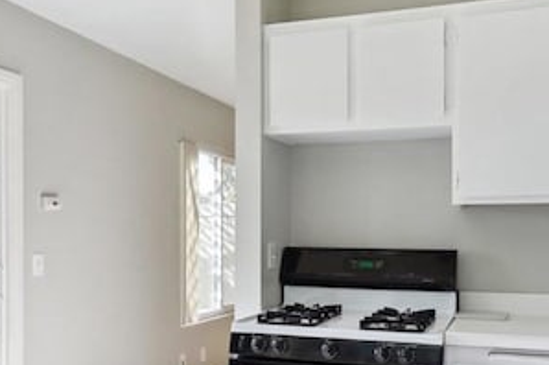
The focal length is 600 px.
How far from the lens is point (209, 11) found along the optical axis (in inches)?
135

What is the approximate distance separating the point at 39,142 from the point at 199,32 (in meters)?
1.12

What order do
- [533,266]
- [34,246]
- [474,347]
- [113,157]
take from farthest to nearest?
[113,157], [34,246], [533,266], [474,347]

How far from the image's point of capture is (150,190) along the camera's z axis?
4.49 metres

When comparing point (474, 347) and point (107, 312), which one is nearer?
point (474, 347)

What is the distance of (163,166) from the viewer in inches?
183

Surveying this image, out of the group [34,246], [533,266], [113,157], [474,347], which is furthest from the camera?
[113,157]

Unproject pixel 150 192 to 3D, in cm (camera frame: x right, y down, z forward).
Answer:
(-90, 9, 449)

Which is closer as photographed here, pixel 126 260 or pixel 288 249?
pixel 288 249

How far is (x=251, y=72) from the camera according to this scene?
8.73 feet

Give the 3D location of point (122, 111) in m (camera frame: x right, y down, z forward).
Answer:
(-1.02, -0.46, 4.25)

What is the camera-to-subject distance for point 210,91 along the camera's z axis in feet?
16.9

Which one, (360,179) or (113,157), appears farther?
(113,157)

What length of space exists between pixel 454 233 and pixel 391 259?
31cm

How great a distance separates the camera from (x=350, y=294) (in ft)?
8.70

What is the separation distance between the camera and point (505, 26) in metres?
2.30

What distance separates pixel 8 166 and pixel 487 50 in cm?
241

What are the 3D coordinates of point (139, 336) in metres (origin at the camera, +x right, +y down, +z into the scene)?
(-0.95, 1.09, 4.22)

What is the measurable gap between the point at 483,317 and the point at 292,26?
1429mm

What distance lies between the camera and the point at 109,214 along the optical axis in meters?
4.05

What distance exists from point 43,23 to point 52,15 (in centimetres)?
8

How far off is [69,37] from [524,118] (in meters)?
2.71

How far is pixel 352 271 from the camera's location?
2628mm
